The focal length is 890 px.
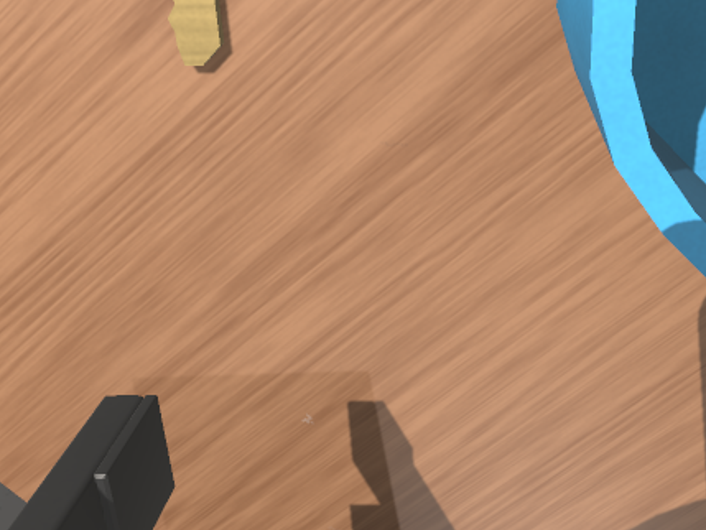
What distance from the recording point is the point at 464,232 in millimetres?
146

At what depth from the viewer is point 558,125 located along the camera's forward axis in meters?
0.136

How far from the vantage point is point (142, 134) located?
5.77 inches

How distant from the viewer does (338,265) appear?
152mm

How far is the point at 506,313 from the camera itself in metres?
0.151

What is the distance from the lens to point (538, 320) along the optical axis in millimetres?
151

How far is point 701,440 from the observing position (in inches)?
6.18

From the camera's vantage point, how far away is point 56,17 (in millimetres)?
140
